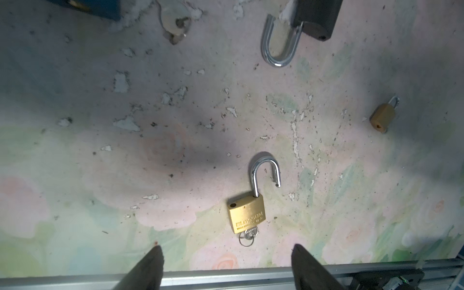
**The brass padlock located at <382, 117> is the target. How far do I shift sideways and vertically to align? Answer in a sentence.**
Slide 16.6 centimetres right and 4.8 centimetres up.

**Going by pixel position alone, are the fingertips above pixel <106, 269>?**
Yes.

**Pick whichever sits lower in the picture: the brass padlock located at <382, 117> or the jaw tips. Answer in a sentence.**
The jaw tips are lower in the picture.

